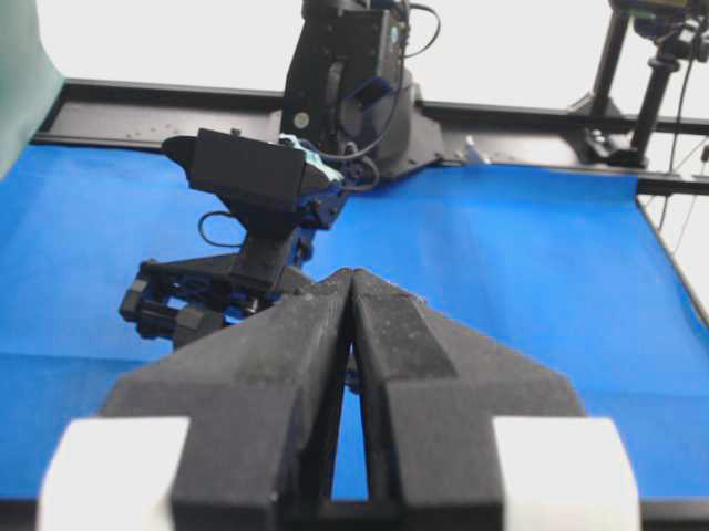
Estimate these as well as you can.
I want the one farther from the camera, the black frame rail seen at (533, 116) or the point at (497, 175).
The black frame rail seen at (533, 116).

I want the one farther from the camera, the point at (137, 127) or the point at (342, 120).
The point at (137, 127).

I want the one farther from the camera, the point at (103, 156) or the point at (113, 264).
The point at (103, 156).

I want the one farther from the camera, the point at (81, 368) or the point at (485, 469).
The point at (81, 368).

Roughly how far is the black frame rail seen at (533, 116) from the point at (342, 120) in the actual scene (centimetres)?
47.0 centimetres.

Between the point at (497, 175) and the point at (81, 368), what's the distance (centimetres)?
47.3 centimetres.

